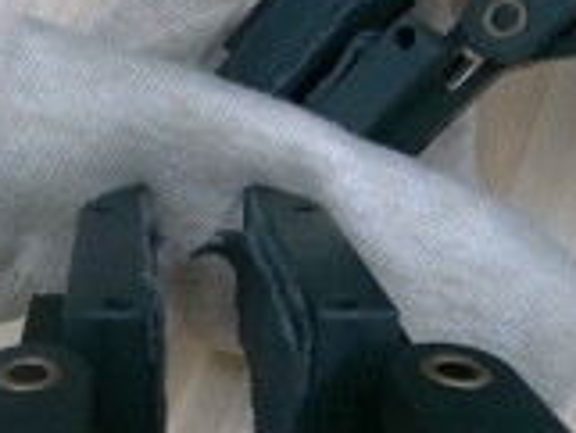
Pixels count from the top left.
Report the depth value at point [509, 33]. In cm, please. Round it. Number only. 10
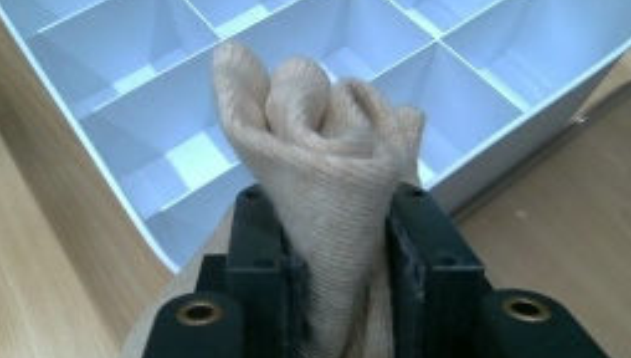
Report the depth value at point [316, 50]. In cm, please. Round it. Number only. 31
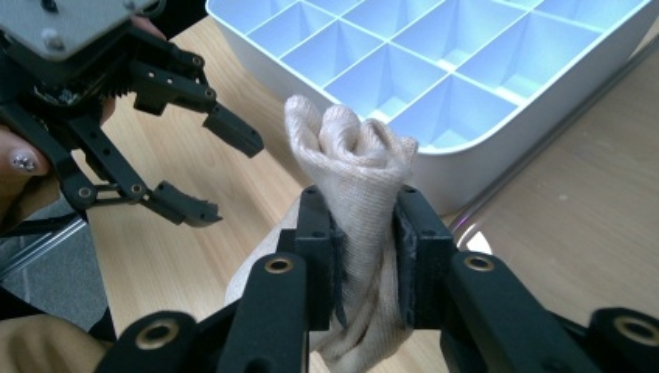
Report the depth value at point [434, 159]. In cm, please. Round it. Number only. 17
